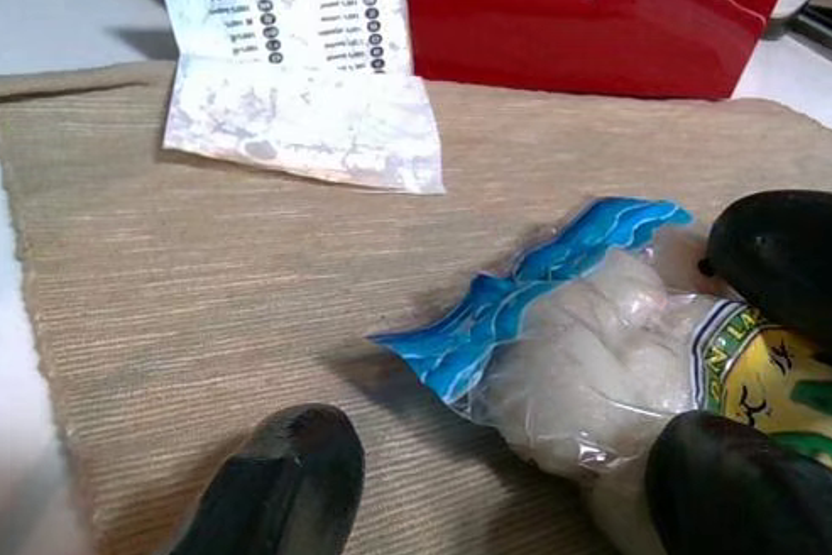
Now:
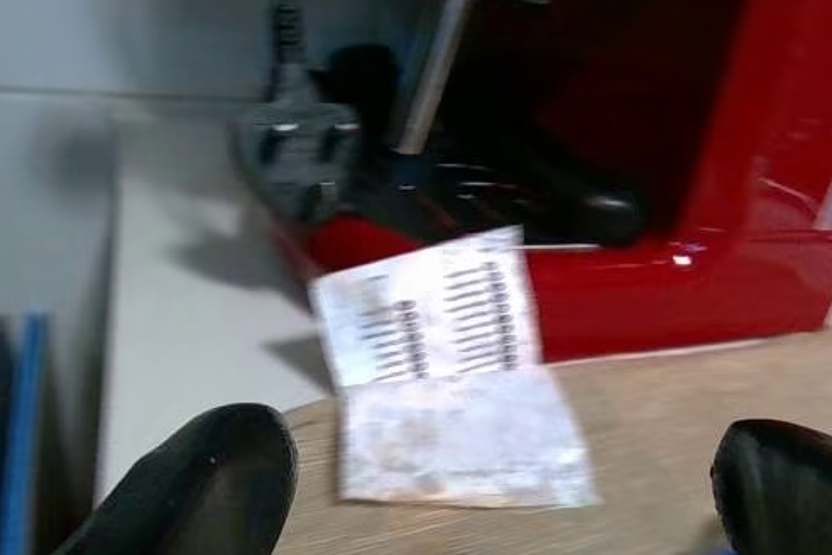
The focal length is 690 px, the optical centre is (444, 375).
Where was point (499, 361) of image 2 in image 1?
[366, 64]
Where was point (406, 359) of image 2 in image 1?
[262, 45]
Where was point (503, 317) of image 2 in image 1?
[370, 10]
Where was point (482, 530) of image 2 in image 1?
[315, 198]
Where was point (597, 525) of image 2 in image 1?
[438, 209]
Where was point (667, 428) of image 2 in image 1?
[535, 149]
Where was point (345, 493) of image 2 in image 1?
[165, 144]
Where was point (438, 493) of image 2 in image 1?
[270, 159]
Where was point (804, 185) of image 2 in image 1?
out of view
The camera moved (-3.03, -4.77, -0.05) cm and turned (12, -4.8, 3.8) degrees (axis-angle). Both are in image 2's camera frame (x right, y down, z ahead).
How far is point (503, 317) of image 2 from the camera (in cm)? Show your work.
In image 1: (370, 10)
Lens distortion: small
With the camera's turn undone = (370, 10) rotated by (-12, 4.8, -3.8) degrees = (414, 184)
Disparity in y = 184 - 317 = -133 px
Pixels from centre = 184 - 375 = -191 px
Depth = (focal length × move down - pixels from centre × move ahead) / disparity = (690 × (-4.77) - (-191) × (-0.05)) / (-133) = (-3291.3 - 9.55) / (-133) = -3300.85 / (-133) = 24.8 cm
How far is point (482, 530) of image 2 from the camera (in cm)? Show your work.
In image 1: (315, 198)
Lens distortion: small
With the camera's turn undone = (315, 198) rotated by (-12, 4.8, -3.8) degrees = (371, 354)
Disparity in y = 354 - 530 = -176 px
Pixels from centre = 354 - 375 = -21 px
Depth = (focal length × move down - pixels from centre × move ahead) / disparity = (690 × (-4.77) - (-21) × (-0.05)) / (-176) = (-3291.3 - 1.05) / (-176) = -3292.35 / (-176) = 18.7 cm
